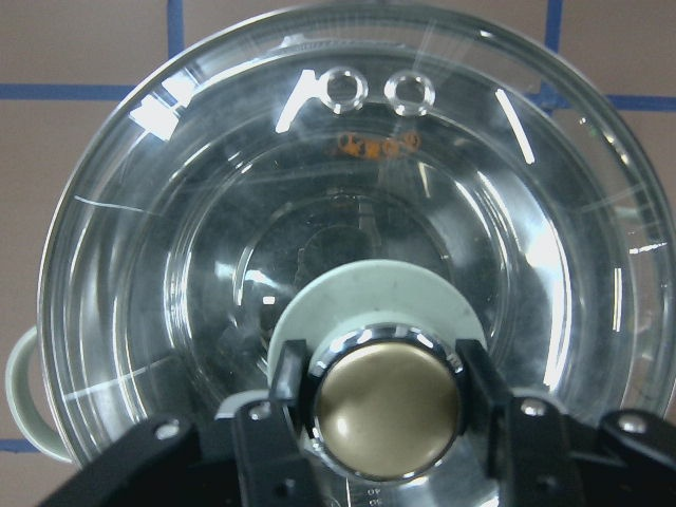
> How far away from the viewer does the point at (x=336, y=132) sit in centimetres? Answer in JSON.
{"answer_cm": 19.3}
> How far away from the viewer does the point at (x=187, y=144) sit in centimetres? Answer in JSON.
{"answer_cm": 18.6}
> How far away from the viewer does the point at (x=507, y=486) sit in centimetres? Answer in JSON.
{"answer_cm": 8.0}
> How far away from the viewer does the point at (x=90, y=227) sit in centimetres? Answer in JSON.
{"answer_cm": 17.8}
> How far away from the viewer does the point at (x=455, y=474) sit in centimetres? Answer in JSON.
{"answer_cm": 18.5}
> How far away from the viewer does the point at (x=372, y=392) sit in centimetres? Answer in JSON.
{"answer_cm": 13.1}
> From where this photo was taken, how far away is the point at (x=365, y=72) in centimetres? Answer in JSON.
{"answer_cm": 18.4}
